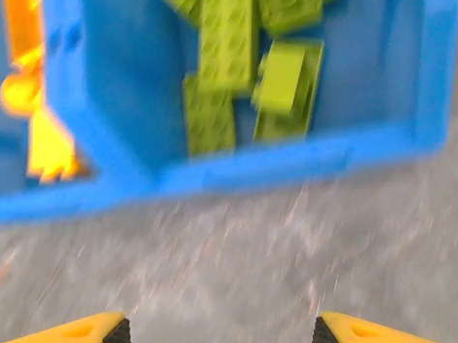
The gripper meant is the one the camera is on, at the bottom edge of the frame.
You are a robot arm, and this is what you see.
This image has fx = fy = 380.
Q1. Measure the sideways offset of the blue bin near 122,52 from the jaws.
(A) left 0.051m (B) right 0.051m
A1. (A) left 0.051m

Q2. Measure the sideways offset of the lime green studded brick near 230,25 from the jaws.
A2. right 0.006m

Q3. Measure the sideways offset of the lime green lego near 210,128 from the jaws.
A3. left 0.006m

Q4. How far ahead of the fingertips is the lime green studded brick near 230,25, measured along the gripper's pointing direction?
(A) 0.032m (B) 0.100m (C) 0.057m (D) 0.175m
A4. (D) 0.175m

Q5. image from the wrist: is it up or down to get on the lime green studded brick near 230,25
(A) down (B) up
A5. (B) up

Q6. What depth would a depth sensor at the camera report for the lime green lego near 210,128?
(A) 0.157m (B) 0.247m (C) 0.100m
A6. (B) 0.247m

